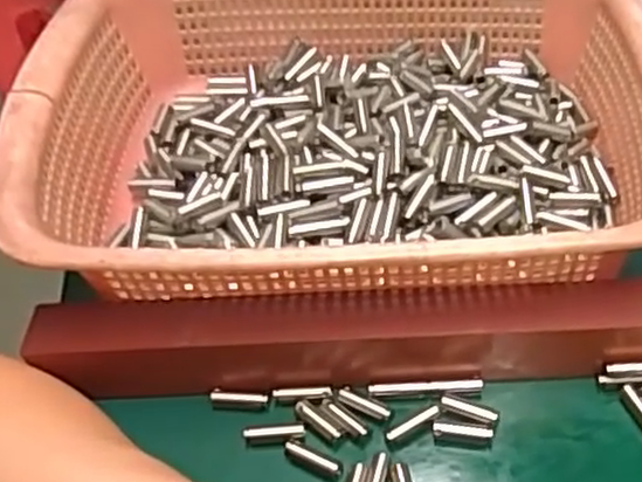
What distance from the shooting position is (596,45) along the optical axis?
427mm

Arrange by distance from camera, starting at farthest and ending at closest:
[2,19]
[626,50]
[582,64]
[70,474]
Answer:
1. [2,19]
2. [582,64]
3. [626,50]
4. [70,474]

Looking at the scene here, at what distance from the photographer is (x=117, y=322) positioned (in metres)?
0.345

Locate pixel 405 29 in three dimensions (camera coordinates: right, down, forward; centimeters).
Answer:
(5.0, -12.2, 46.9)

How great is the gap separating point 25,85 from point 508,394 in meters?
0.254

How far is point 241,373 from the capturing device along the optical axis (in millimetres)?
358

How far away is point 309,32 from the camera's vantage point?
472mm

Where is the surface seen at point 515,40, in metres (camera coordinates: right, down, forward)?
(0.113, -0.117, 0.462)

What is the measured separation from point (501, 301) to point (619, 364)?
0.197 feet

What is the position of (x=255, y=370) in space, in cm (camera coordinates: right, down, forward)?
(-2.8, 5.7, 35.7)

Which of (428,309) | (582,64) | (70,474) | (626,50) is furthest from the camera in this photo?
(582,64)

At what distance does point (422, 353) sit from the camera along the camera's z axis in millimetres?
350

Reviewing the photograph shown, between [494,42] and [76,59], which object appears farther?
[494,42]

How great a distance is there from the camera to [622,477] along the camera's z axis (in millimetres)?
305

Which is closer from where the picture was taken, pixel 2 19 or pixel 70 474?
pixel 70 474

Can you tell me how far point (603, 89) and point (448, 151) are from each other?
97mm

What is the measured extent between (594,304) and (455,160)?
0.111 meters

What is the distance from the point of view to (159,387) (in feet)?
1.183

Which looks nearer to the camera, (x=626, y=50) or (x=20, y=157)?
(x=20, y=157)

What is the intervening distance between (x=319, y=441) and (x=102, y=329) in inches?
3.91

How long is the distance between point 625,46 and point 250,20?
0.681 ft

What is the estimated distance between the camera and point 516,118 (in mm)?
418

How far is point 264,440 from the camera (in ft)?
1.111
